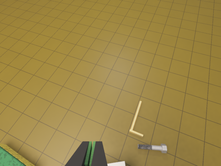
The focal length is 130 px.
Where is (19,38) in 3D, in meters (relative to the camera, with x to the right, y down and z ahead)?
(-0.274, -0.135, 0.399)

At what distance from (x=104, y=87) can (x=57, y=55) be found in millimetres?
165

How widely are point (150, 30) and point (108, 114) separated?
281 millimetres

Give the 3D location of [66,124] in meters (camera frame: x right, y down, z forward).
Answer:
(-0.087, 0.082, 0.259)

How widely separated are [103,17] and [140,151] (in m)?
0.395

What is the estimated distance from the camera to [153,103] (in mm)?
274

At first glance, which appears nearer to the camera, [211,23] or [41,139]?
[41,139]

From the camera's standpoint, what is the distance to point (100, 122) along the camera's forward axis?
25.9 cm

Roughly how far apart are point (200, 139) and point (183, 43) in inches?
9.55

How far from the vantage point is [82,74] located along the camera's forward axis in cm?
32.0

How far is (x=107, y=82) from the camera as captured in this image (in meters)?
0.306

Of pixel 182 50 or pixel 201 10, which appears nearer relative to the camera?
pixel 182 50

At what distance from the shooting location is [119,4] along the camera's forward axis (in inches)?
18.44

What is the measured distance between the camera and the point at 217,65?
0.316m

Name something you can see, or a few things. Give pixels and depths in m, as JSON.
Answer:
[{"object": "bolt", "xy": [154, 147], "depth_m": 0.223}, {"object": "hex key", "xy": [134, 121], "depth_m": 0.252}]

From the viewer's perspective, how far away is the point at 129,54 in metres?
0.346

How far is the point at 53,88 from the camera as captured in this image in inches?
11.96
